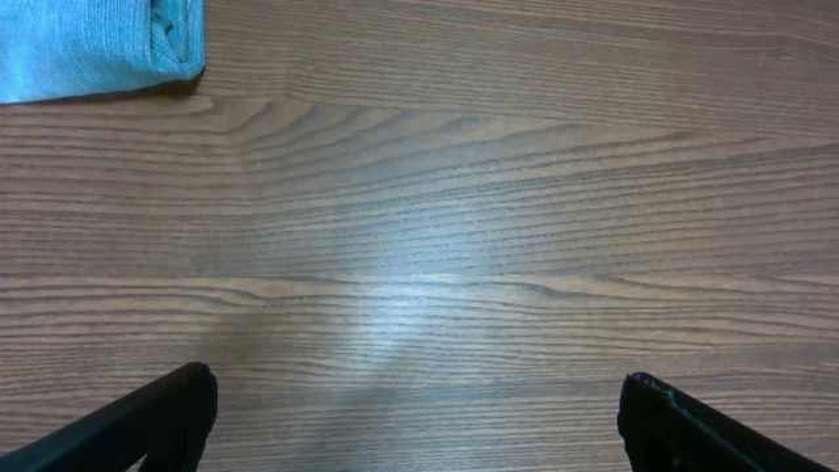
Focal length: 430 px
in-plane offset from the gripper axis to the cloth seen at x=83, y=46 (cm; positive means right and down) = -19, -6
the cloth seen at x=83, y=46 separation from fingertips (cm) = 27
